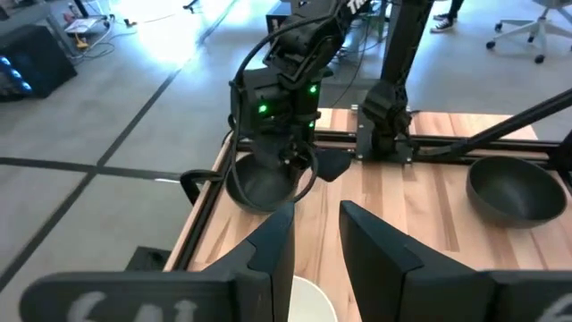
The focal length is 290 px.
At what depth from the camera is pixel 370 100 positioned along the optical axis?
59.1 cm

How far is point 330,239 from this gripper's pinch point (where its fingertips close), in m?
0.469

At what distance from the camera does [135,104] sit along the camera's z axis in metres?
2.601

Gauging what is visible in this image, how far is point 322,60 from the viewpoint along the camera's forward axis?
37.3cm

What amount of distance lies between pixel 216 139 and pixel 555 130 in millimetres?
2266

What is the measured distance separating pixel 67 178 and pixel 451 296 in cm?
253.0

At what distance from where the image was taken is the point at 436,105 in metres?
2.126

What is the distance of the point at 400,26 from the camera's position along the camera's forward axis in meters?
0.486

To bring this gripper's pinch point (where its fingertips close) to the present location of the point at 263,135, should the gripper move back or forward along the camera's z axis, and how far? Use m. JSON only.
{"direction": "forward", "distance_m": 0.315}

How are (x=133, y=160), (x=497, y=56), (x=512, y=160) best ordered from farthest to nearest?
1. (x=497, y=56)
2. (x=133, y=160)
3. (x=512, y=160)

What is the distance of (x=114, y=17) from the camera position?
163.87 inches

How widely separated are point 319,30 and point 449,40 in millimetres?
3033

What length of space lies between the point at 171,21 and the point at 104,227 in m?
3.305

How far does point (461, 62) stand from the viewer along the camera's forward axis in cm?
249.2

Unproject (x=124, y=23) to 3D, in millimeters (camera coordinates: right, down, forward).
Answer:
(-2340, -1998, 4079)

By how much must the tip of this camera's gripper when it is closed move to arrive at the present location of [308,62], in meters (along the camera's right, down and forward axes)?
(0.015, -0.148, 0.256)

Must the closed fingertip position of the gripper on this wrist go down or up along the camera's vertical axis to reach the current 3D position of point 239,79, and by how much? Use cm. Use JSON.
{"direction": "up", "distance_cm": 12.9}

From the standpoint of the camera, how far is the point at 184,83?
109.11 inches

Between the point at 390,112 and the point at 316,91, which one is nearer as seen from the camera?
the point at 316,91

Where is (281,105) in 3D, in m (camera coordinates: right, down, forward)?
(-0.010, -0.079, 0.397)

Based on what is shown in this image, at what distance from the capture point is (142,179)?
1.936 meters

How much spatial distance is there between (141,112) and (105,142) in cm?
41.4

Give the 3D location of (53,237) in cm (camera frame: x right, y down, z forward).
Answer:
(-137.7, 42.8, 167.2)

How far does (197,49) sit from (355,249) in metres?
3.595

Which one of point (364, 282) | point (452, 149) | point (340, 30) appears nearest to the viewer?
point (364, 282)

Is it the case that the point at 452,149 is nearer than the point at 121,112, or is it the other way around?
the point at 452,149

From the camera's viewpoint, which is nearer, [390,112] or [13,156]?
[390,112]
